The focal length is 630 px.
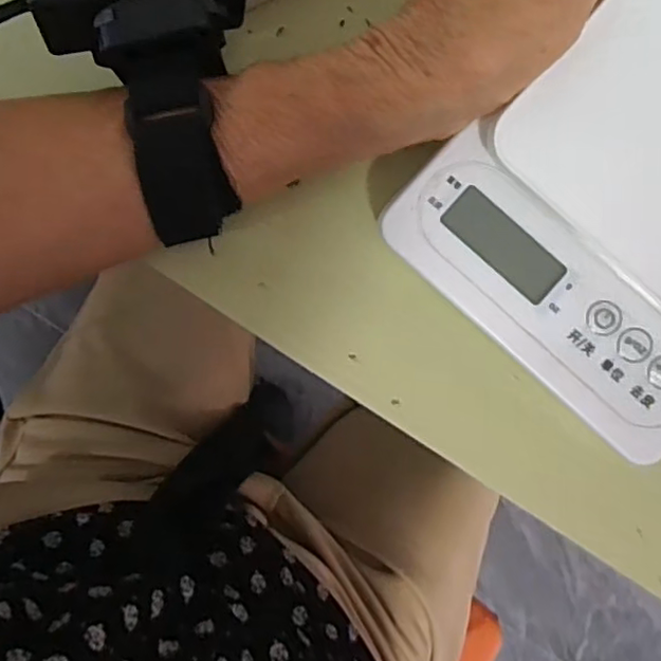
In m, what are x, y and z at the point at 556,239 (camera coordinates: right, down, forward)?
(0.082, -0.035, 0.226)

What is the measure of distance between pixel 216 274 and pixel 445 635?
398 millimetres

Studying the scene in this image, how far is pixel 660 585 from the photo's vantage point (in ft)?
0.88

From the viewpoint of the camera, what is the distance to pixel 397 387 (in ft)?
0.84

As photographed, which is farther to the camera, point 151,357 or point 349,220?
point 151,357

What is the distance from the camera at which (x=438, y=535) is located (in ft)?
1.69

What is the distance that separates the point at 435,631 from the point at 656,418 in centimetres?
33.9

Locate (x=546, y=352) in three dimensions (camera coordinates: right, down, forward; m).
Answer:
(0.078, 0.005, 0.235)

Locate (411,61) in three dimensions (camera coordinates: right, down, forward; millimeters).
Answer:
(25, -84, 183)

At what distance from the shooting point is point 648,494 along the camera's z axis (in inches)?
10.43

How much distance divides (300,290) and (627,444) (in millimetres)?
132

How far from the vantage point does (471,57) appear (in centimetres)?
17.9

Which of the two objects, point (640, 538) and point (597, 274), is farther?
point (640, 538)

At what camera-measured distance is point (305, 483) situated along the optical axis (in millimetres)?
543

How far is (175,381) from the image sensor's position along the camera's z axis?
502 millimetres

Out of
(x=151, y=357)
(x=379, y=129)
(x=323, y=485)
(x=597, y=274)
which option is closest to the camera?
(x=379, y=129)

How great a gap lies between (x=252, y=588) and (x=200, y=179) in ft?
0.82

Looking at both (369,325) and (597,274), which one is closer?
(597,274)

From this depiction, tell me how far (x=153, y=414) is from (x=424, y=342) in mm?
296

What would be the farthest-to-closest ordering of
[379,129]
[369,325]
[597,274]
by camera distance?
[369,325] → [597,274] → [379,129]

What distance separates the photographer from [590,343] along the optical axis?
0.23m

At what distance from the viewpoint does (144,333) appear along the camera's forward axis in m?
0.49

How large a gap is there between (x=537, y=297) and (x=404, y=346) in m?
0.06
